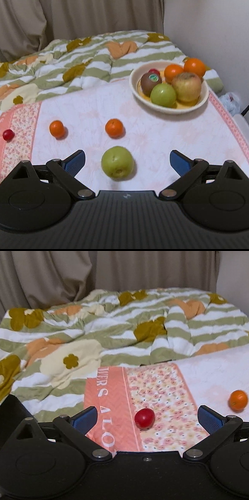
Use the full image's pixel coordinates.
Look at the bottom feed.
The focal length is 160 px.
Hey, how wide's the small red fruit at (144, 417)?
[A] 2.5 cm
[B] 3.6 cm

B

From where this photo was taken, how far away is the rumpled striped floral duvet at (105, 325)?
[A] 42.1 cm
[B] 77.1 cm

B

